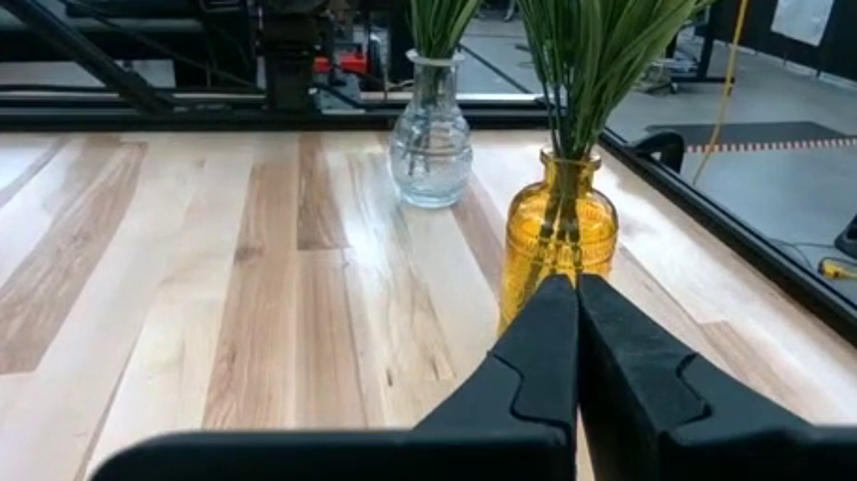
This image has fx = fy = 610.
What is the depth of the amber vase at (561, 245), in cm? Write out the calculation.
Physical size ≈ 6.1 cm
Opposite edges: (505, 240), (614, 250)
Apparent size = √((614 - 505)² + (250 - 240)²) = 109 px
Distance = focal length × physical size / apparent size = 610 × 6.1 / 109 = 34.1 cm
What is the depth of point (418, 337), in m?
0.378
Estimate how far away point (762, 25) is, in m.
5.611
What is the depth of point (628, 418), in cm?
7.0
